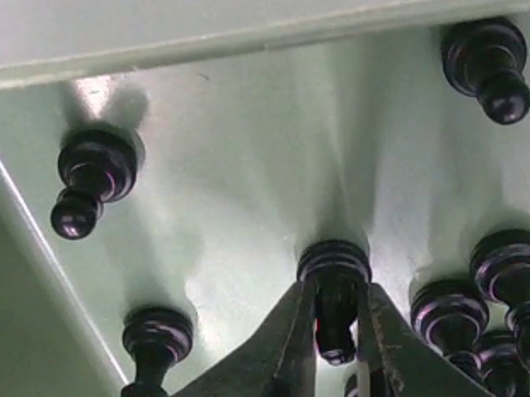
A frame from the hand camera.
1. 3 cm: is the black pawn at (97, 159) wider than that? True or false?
False.
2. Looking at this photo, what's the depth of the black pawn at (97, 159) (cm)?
13.2 cm.
